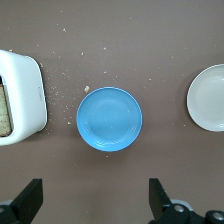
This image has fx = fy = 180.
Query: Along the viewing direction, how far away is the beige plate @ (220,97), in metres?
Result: 0.54 metres
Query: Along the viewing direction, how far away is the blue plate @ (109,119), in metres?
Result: 0.57 metres
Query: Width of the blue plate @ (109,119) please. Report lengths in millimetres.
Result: 199 millimetres
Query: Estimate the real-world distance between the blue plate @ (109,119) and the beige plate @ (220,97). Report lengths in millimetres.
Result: 341 millimetres
